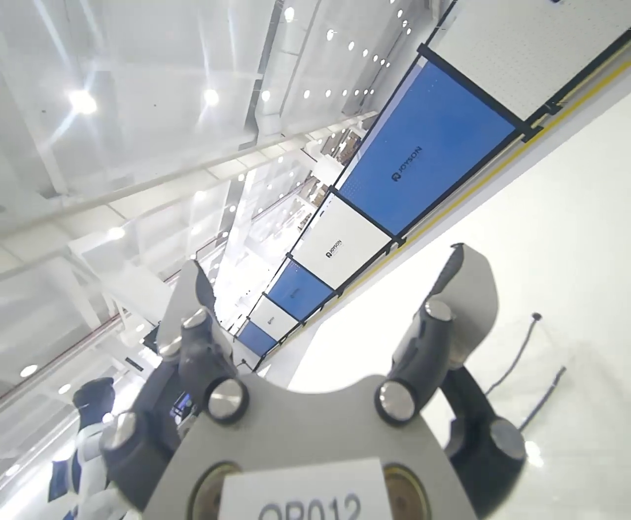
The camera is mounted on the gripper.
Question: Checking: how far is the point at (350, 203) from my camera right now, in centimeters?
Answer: about 221.2 cm

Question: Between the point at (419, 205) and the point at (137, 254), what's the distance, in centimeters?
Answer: about 476.8 cm

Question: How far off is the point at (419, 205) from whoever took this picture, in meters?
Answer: about 2.044 m

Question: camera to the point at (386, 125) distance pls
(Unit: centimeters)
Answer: about 182.1 cm

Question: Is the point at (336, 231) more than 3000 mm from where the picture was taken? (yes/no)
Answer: no

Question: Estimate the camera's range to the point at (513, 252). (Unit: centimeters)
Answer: about 29.4 cm

